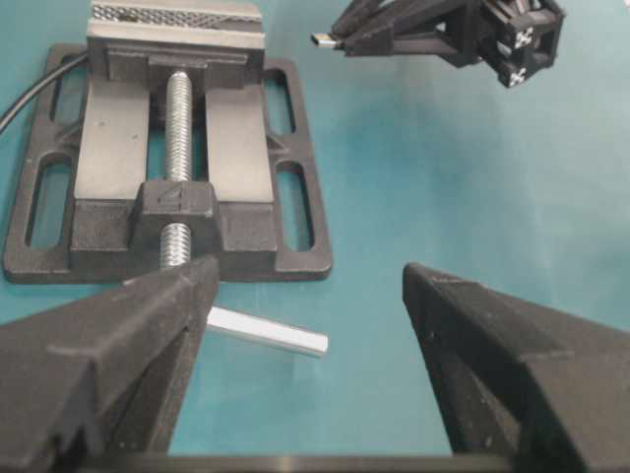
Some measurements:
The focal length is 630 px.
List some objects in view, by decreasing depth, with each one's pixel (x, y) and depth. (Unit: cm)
metal bench vise: [185, 119], 34.6 cm
silver metal bar: [264, 331], 27.9 cm

